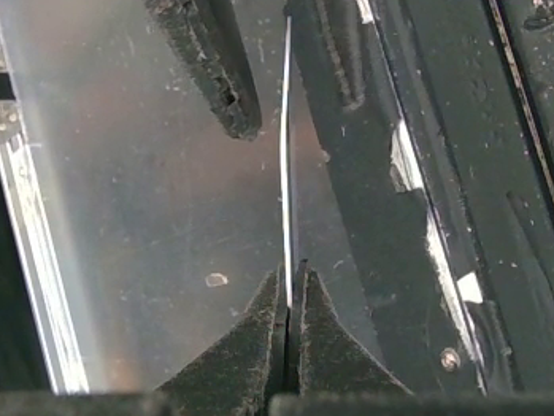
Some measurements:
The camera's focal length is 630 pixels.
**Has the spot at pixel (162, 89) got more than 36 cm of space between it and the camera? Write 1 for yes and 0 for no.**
1

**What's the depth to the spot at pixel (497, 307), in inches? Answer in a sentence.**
The z-distance from the camera to the spot at pixel (497, 307) is 12.4 in.

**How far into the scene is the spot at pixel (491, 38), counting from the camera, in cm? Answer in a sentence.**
The spot at pixel (491, 38) sits 29.8 cm from the camera.

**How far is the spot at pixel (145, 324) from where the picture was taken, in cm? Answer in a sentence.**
The estimated depth of the spot at pixel (145, 324) from the camera is 55.3 cm.

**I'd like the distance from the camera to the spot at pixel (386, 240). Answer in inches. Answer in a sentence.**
The range from the camera to the spot at pixel (386, 240) is 14.0 in.

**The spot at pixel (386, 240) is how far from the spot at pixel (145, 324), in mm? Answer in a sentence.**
The direct distance between the spot at pixel (145, 324) and the spot at pixel (386, 240) works out to 278 mm.

